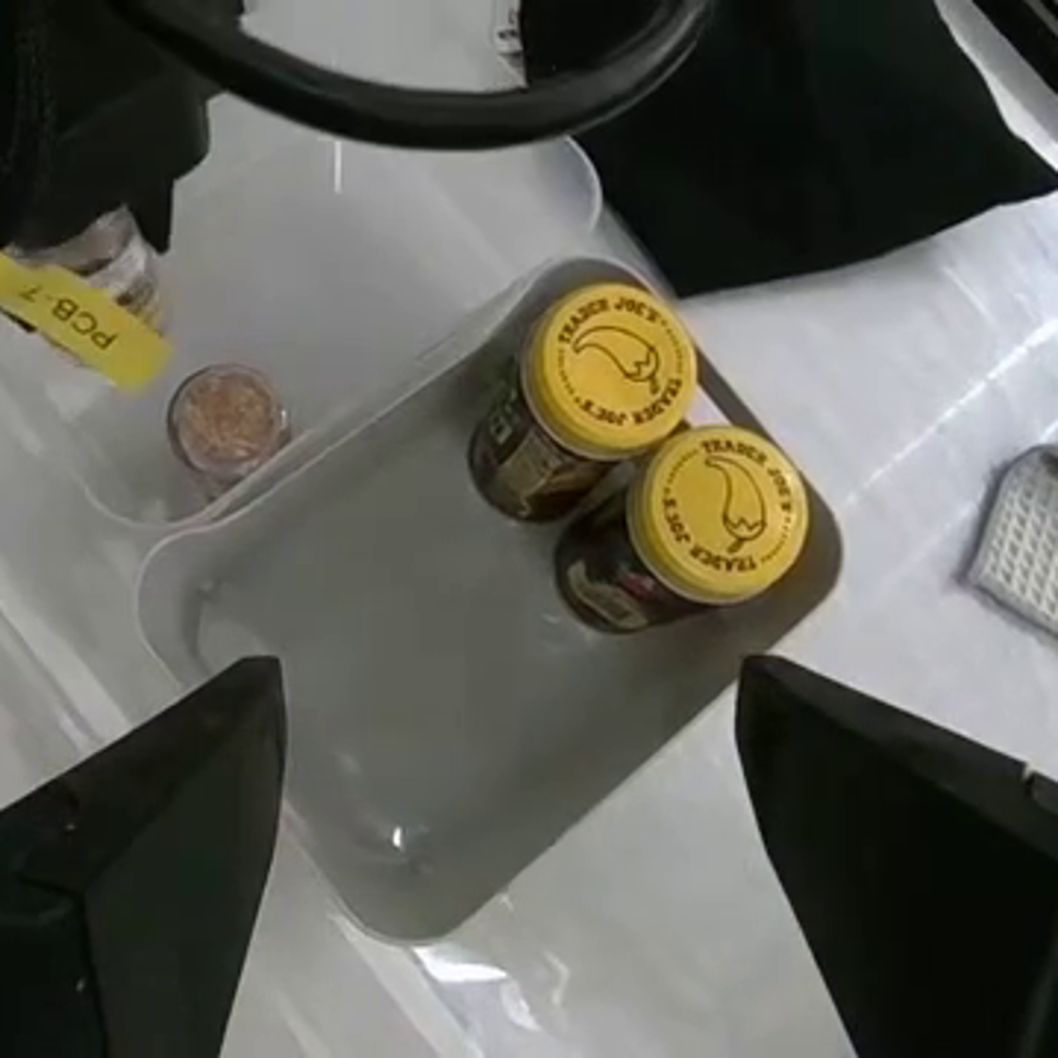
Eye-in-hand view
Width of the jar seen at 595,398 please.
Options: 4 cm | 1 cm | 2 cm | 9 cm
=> 4 cm
